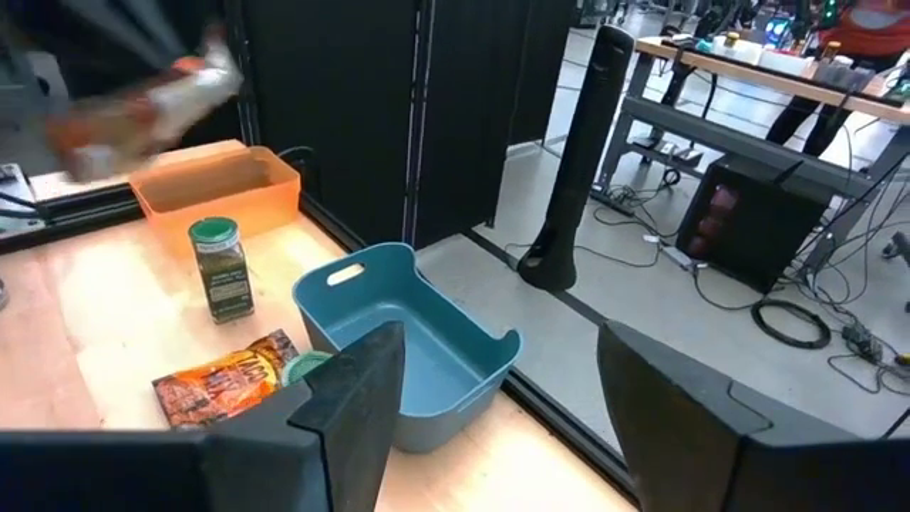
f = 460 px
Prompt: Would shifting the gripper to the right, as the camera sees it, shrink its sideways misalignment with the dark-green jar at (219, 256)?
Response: no

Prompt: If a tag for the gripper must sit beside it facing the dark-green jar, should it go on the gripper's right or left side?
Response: left

